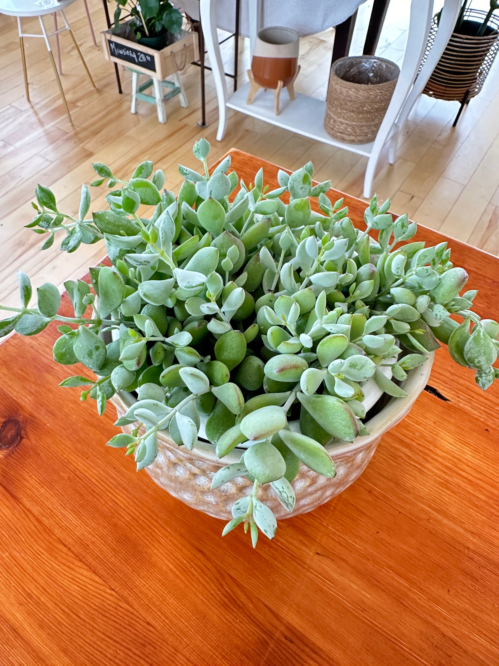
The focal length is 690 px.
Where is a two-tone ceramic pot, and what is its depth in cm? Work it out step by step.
Position in the image: (275, 56)
Edge pixels: (268, 87), (281, 27)
Span in pixels = sqrt((281 - 268)^2 + (87 - 27)^2) = 61 px
Actual span: about 16.8 cm
Depth = focal length * actual span / span in pixels = 690 * 16.8 / 61 = 190.0 cm
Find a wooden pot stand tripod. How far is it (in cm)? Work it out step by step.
Position in the image: (275, 92)
Edge pixels: (249, 91), (294, 88)
Span in pixels = sqrt((294 - 249)^2 + (91 - 88)^2) = 45 px
Actual span: about 13.0 cm
Depth = focal length * actual span / span in pixels = 690 * 13.0 / 45 = 199.3 cm
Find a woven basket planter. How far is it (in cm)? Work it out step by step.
Position in the image: (358, 97)
Edge pixels: (342, 140), (374, 56)
Span in pixels = sqrt((374 - 342)^2 + (140 - 56)^2) = 90 px
Actual span: about 24.6 cm
Depth = focal length * actual span / span in pixels = 690 * 24.6 / 90 = 188.6 cm
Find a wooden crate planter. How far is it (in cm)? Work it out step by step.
Position in the image: (151, 55)
Edge pixels: (104, 51), (198, 58)
Span in pixels = sqrt((198 - 104)^2 + (58 - 51)^2) = 94 px
Actual span: about 28.4 cm
Depth = focal length * actual span / span in pixels = 690 * 28.4 / 94 = 208.5 cm
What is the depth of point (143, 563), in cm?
94.2
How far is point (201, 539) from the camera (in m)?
0.957
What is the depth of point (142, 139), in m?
2.158
